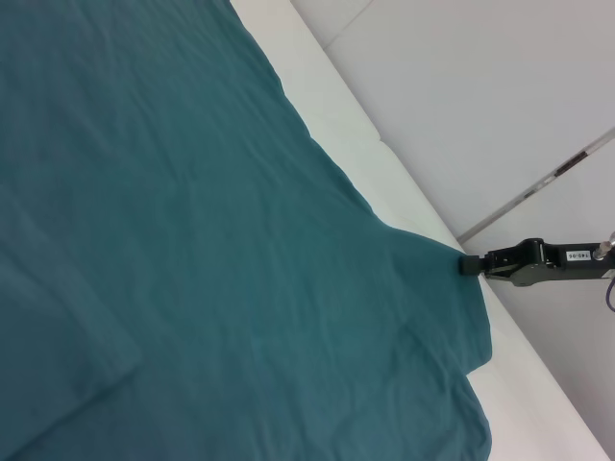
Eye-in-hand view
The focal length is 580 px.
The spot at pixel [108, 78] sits 0.377 m from the camera.
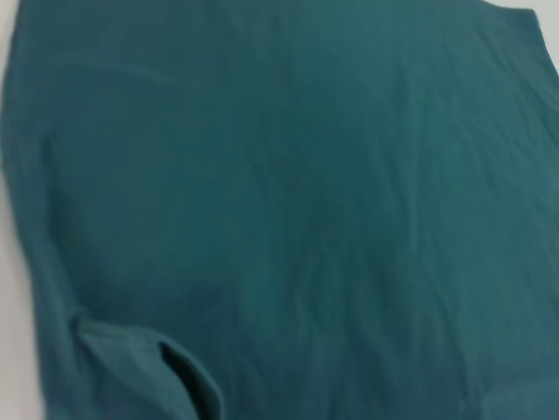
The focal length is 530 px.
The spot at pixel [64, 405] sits 0.226 m from the camera.
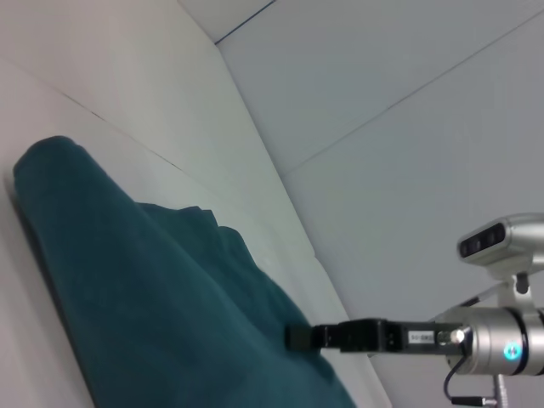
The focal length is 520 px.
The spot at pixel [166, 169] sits 0.519 m from the camera.
